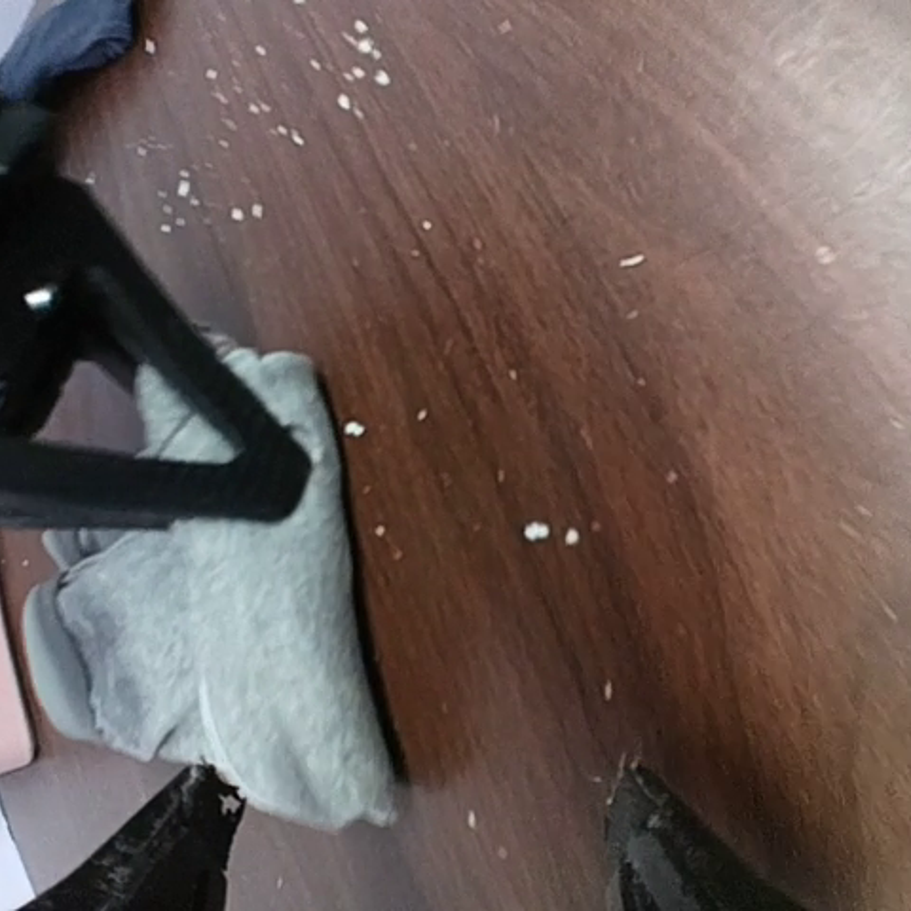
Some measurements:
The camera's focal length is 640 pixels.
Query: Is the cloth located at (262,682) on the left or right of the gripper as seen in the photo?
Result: left
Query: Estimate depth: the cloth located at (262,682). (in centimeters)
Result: 12.3 centimetres
